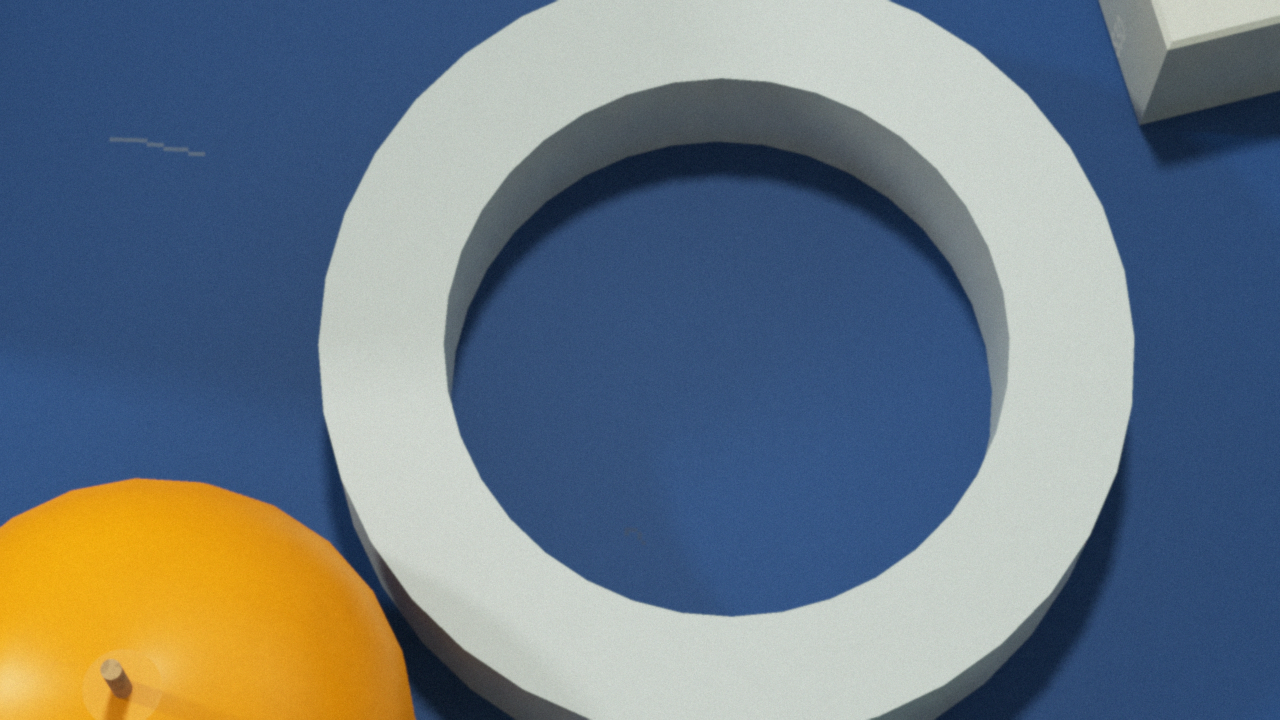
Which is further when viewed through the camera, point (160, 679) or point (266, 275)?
point (266, 275)

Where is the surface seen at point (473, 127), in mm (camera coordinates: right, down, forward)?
(-23, -32, 493)

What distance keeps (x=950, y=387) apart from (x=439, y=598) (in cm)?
8.3

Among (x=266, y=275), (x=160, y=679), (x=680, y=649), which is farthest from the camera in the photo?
(x=266, y=275)

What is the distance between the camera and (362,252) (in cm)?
48.7

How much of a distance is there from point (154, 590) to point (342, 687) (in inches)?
1.02

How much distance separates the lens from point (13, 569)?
0.44 meters

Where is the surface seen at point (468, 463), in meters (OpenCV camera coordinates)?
(-0.023, 0.014, 0.478)

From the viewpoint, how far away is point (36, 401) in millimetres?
505

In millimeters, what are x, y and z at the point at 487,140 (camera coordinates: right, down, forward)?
(-21, -30, 492)

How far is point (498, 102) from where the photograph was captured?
0.49 metres

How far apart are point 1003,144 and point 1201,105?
0.04 metres

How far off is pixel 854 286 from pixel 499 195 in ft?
0.18

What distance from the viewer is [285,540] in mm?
449

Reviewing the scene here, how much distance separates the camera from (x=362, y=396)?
0.48m

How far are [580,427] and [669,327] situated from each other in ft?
0.06

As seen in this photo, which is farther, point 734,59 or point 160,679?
point 734,59

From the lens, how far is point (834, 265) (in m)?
0.51

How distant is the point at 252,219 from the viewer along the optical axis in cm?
51.4

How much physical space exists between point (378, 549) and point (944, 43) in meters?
0.10

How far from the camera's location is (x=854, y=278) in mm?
512

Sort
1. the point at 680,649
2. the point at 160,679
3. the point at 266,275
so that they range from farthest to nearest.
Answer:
1. the point at 266,275
2. the point at 680,649
3. the point at 160,679

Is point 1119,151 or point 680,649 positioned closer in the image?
point 680,649
